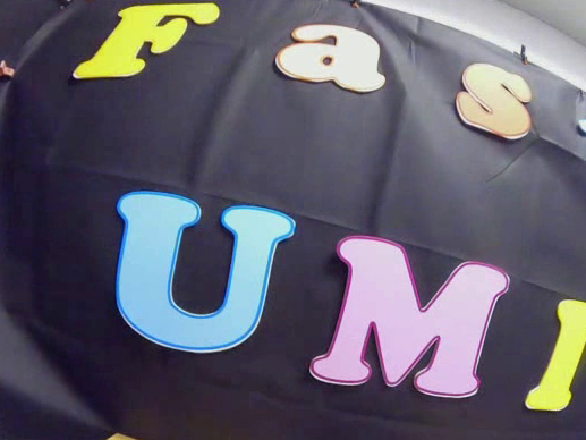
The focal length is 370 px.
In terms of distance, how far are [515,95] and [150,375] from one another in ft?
4.073

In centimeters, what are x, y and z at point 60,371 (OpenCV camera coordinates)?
(-57.0, 37.4, 67.0)

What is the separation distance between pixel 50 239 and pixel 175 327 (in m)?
0.386

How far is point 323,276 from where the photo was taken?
0.695 m

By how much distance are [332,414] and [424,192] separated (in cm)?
56.5

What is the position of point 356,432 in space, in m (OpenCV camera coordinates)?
(0.132, 0.488, 0.615)

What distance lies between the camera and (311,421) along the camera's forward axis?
24.59 inches

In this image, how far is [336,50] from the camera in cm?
87.4

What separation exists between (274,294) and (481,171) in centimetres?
57.1

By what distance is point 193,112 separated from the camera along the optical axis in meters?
0.765

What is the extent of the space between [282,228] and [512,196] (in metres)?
0.552

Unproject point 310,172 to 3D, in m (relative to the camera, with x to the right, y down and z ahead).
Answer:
(0.034, -0.112, 0.750)

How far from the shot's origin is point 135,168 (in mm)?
727

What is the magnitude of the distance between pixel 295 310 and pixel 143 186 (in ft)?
1.409

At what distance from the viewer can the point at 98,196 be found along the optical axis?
0.714m

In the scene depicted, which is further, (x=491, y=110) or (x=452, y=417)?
(x=491, y=110)

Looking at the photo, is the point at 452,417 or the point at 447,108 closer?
the point at 452,417

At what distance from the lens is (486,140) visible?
2.645 feet

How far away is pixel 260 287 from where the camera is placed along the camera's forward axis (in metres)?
0.680

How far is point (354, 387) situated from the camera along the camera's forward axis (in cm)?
63.6
